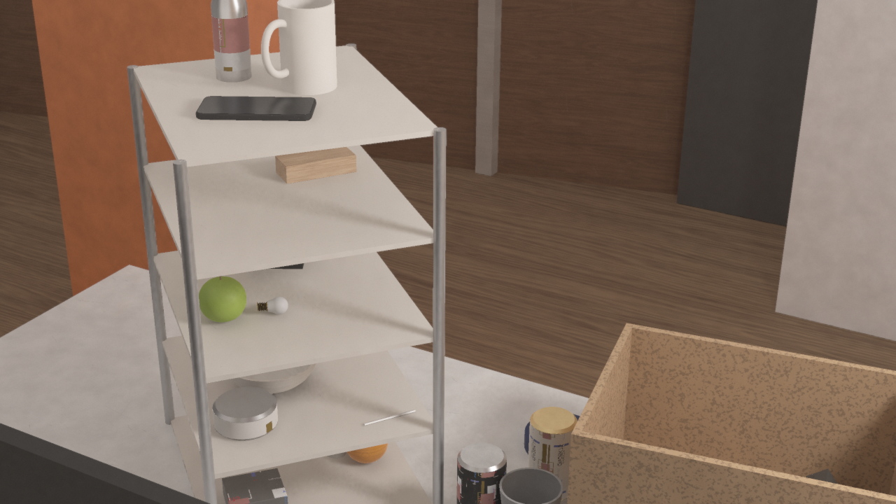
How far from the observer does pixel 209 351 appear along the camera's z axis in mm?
1591

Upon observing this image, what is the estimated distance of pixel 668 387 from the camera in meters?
1.82

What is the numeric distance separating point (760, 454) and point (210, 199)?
853mm

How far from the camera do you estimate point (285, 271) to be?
1.79 meters

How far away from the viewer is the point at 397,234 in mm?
1575

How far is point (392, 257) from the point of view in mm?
4268

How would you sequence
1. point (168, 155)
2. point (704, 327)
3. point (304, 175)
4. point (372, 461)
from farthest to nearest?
point (704, 327) → point (168, 155) → point (372, 461) → point (304, 175)

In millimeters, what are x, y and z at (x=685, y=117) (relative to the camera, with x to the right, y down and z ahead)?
(853, -484, 4537)

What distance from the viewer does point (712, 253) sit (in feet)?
14.15

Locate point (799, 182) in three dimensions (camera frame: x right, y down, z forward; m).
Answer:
(1.038, -0.206, 3.730)

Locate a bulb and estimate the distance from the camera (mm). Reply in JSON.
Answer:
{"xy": [274, 305], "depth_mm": 1667}

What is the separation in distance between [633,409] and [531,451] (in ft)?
0.59

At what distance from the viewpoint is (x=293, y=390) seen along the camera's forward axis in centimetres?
177.6

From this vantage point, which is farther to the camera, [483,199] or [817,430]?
[483,199]

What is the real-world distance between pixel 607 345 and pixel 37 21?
1.85m

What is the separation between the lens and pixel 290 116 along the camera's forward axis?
1525 mm

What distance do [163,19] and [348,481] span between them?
1.24 meters

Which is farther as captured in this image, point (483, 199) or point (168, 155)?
point (483, 199)
